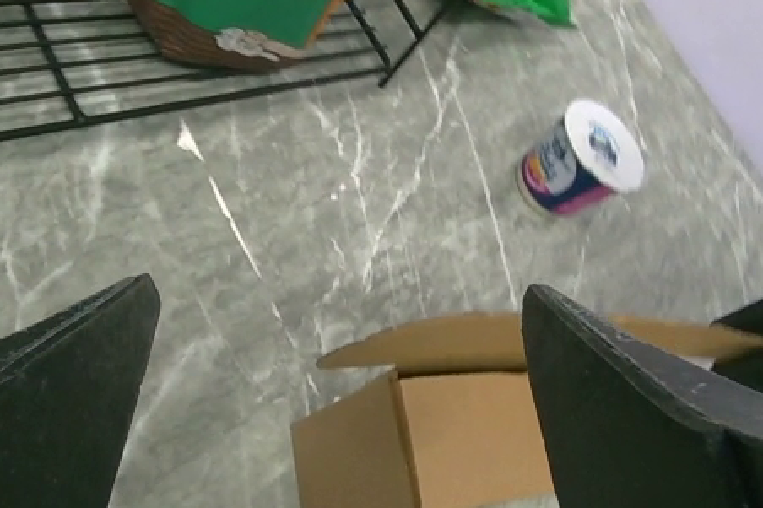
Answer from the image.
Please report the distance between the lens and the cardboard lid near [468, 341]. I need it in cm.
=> 24.2 cm.
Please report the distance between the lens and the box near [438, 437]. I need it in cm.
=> 24.9 cm.
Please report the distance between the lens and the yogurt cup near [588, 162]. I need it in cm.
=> 42.9 cm.
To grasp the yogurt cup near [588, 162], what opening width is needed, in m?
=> 0.057 m.
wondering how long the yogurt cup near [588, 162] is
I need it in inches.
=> 3.2 in.
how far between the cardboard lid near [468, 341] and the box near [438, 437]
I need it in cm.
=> 4.0 cm.
